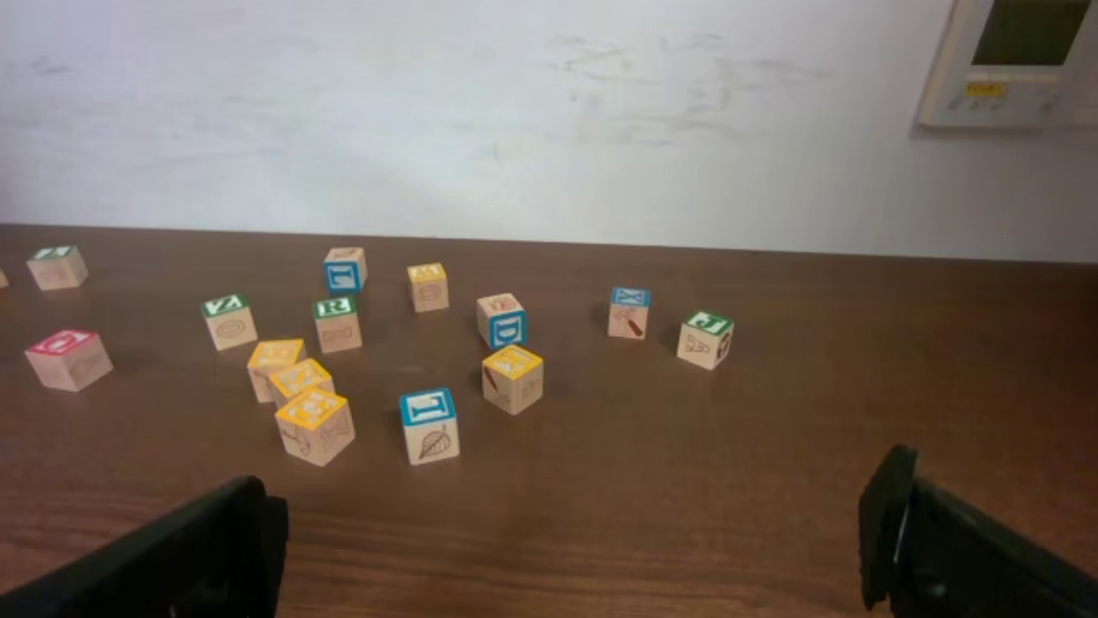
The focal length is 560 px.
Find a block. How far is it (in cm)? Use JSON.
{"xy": [71, 361], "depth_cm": 38.0}
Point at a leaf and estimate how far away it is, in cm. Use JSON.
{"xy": [436, 440], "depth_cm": 32.9}
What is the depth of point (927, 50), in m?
0.504
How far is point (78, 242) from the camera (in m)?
0.613
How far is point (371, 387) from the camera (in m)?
0.397
